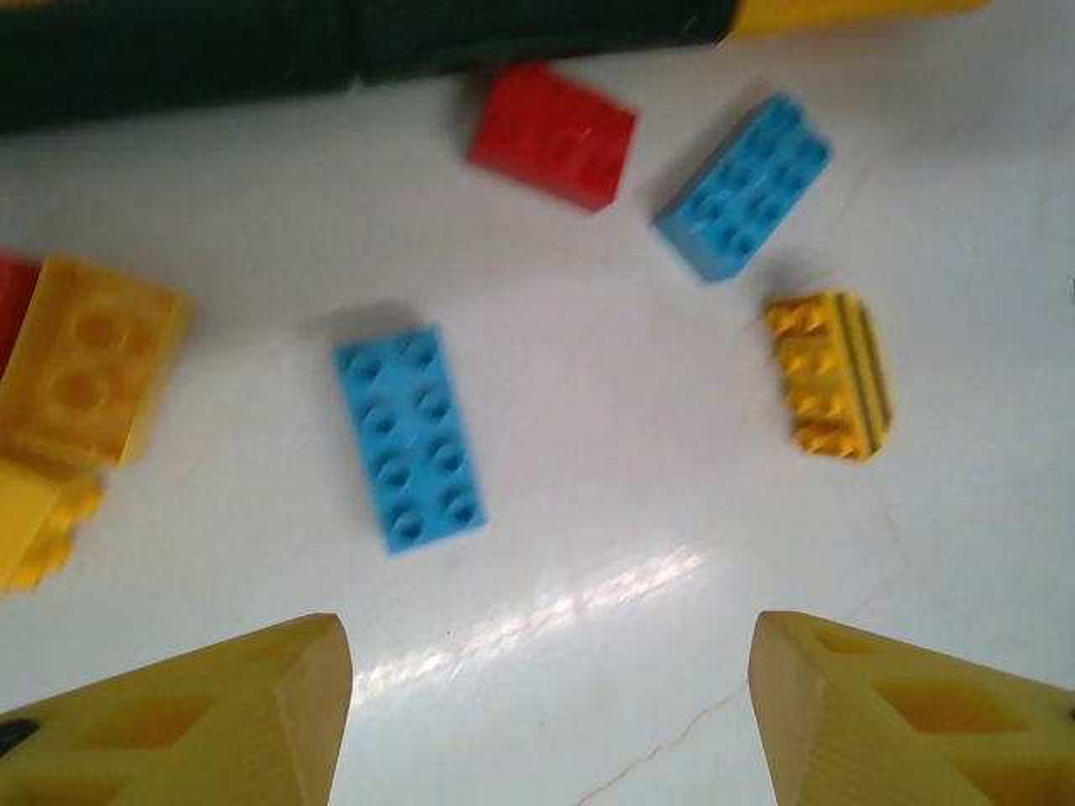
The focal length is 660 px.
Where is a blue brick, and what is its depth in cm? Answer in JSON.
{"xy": [412, 437], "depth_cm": 19.5}
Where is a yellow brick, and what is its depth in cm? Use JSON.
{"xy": [84, 361], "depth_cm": 16.5}
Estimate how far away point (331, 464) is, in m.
0.207
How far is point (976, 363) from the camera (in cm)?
29.2
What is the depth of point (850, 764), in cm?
6.5
